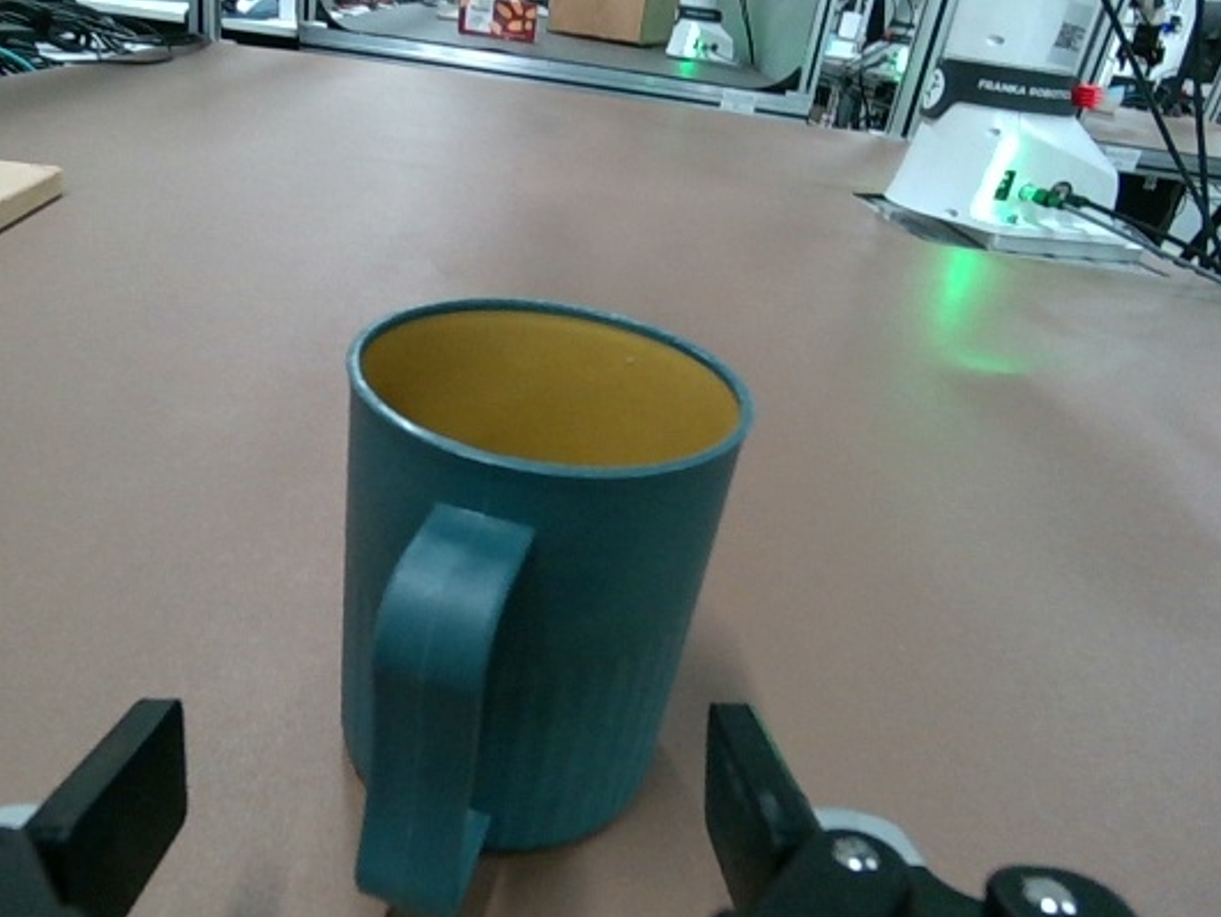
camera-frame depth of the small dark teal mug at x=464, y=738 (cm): 14
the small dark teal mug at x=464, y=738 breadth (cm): 7
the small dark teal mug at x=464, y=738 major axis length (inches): 5
